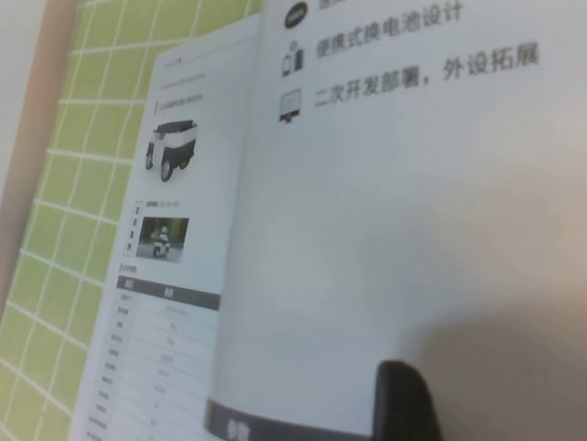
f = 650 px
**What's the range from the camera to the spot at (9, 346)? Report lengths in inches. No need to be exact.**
That's 18 in.

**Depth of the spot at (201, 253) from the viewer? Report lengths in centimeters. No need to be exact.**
Roughly 32 cm.

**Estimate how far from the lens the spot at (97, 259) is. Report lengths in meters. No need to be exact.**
Roughly 0.39 m.

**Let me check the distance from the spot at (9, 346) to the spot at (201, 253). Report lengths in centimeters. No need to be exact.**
Roughly 21 cm in a straight line.

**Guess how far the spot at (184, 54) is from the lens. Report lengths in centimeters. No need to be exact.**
Somewhere near 37 cm.

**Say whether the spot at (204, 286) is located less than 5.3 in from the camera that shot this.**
no

